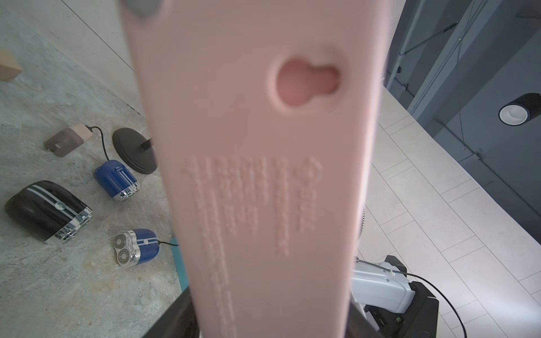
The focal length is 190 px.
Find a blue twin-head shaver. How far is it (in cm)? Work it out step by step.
Location: (137, 246)
Opposite edges: (132, 229), (141, 263)
Size in pixels = √((141 − 132)² + (263 − 229)²) = 35 px
Real size ≈ 5.4 cm
Distance = focal length × real size ÷ size in pixels = 190 × 5.4 ÷ 35 = 29.3 cm
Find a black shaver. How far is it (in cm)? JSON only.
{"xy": [47, 210], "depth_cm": 22.1}
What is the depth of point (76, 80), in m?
0.366
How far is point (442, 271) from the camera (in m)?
0.661
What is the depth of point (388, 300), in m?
0.304
